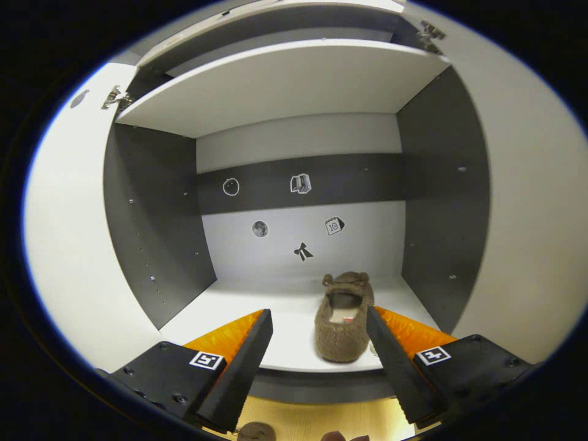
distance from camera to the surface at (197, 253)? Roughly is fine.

Around 45 centimetres

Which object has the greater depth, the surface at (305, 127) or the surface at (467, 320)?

The surface at (305, 127)

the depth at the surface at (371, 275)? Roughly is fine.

Around 45 centimetres

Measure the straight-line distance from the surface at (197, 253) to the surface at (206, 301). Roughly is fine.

Around 14 centimetres

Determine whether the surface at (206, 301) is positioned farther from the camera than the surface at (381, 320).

Yes

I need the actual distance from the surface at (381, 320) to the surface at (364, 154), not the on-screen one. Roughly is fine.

Around 40 centimetres

